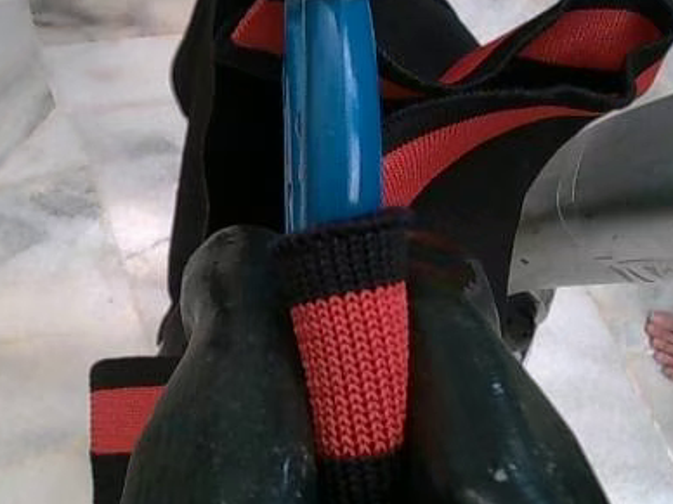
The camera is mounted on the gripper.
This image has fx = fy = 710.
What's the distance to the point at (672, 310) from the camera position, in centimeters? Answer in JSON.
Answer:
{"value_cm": 105}
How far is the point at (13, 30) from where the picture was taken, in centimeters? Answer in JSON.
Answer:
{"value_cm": 103}
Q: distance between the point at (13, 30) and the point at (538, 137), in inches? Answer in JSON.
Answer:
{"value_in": 43}
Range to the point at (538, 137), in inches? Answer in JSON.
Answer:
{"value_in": 5}
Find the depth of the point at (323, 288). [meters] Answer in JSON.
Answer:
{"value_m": 0.06}
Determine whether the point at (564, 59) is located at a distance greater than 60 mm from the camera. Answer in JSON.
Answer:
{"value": true}
